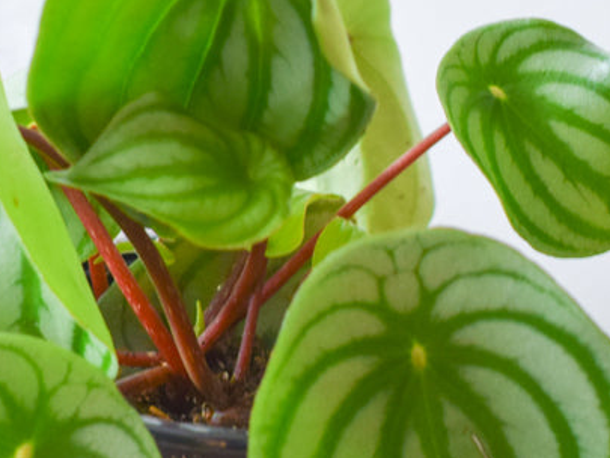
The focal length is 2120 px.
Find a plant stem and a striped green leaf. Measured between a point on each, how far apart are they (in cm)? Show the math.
Plant stem: pixel (112, 256), depth ≈ 56.5 cm
Striped green leaf: pixel (436, 431), depth ≈ 52.2 cm
Difference in the image plane ≈ 9.3 cm
Depth difference = 56.5 − 52.2 = 4.3 cm
Straight-line distance = √(difference in the image plane² + depth difference²) = √(9.3² + 4.3²) = 10.2 cm
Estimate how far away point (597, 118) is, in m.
0.551
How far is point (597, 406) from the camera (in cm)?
51.2
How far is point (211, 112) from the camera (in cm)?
54.4
